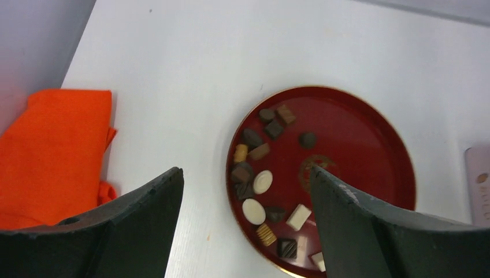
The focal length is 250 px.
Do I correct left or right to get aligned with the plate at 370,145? Right, no doubt.
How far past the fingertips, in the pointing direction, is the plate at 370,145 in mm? That'd be 182 mm.
